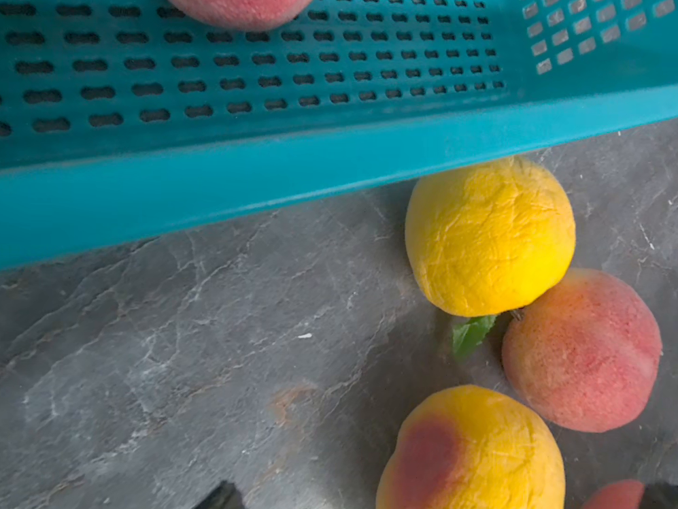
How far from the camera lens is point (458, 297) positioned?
0.617ft

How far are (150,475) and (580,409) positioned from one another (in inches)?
6.89

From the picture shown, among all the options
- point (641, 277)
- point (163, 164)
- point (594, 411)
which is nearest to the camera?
point (163, 164)

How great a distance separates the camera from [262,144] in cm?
9.5

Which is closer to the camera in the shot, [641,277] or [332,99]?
[332,99]

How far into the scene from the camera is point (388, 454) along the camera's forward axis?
21.5 cm

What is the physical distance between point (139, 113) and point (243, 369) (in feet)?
0.320

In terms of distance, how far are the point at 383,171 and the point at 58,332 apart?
128 mm

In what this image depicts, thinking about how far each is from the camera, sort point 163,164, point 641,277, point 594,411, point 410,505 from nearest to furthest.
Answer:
1. point 163,164
2. point 410,505
3. point 594,411
4. point 641,277

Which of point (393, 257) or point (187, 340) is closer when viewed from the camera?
point (187, 340)

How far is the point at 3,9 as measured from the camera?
0.571 feet

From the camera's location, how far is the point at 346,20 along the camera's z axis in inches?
8.69

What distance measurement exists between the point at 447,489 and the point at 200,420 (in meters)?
0.095

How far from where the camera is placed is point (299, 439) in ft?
0.657

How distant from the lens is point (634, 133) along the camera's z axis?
317 mm

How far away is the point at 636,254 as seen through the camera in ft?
1.003

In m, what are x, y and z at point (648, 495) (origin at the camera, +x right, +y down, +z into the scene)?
(0.061, 0.045, 0.080)

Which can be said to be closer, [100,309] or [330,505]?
[100,309]

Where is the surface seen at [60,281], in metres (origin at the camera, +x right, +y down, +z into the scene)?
(-0.089, 0.008, 0.176)

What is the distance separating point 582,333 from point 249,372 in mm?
147

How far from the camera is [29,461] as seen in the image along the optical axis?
0.554ft

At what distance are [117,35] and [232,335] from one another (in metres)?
0.111

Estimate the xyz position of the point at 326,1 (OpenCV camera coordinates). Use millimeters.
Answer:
(-4, -111, 218)
